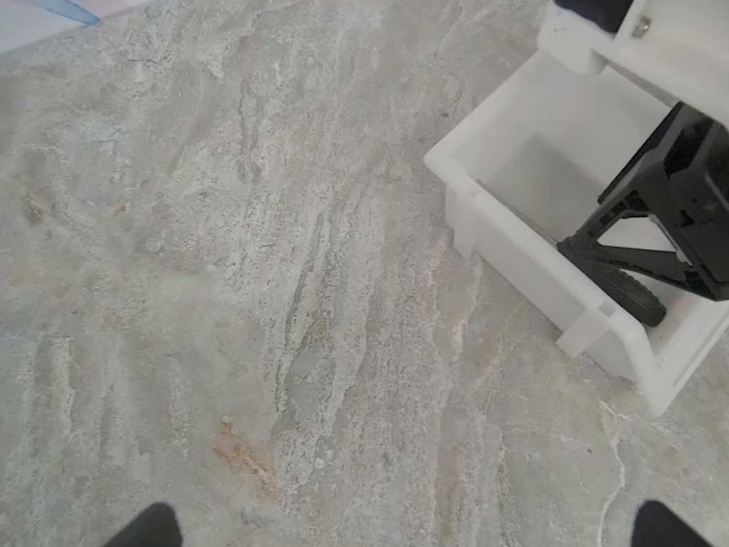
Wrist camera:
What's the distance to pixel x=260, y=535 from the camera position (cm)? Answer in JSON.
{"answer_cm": 28.3}

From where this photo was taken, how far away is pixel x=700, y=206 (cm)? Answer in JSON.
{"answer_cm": 15.8}

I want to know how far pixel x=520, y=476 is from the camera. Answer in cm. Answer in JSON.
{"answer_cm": 27.0}

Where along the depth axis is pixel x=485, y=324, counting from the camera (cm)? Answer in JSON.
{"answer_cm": 30.1}

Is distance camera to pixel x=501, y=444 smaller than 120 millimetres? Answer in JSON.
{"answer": false}

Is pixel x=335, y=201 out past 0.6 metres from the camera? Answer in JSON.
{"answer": false}

